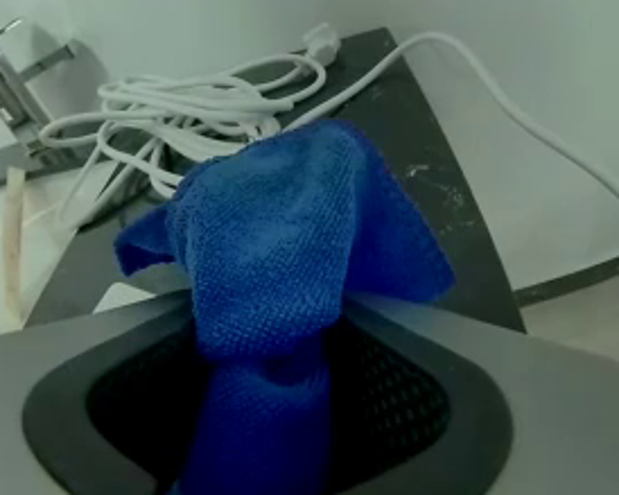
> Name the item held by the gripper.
a blue cloth
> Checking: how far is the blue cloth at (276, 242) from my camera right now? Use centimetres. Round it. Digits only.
9
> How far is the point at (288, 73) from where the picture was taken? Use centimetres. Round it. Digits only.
31
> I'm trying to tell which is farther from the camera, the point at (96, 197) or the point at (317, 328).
point at (96, 197)
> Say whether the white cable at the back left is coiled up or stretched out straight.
coiled up
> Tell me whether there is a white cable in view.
yes
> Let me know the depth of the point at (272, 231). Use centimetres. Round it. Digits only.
9
